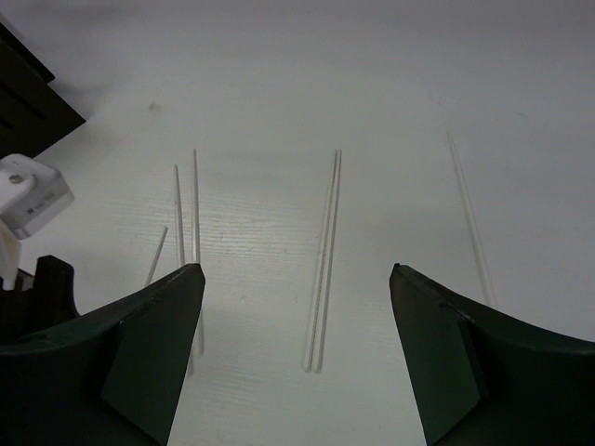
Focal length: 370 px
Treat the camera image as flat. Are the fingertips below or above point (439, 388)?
above

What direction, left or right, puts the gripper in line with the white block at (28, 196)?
left

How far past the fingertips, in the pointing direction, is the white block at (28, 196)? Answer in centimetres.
~6 cm

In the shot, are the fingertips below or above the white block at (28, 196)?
below

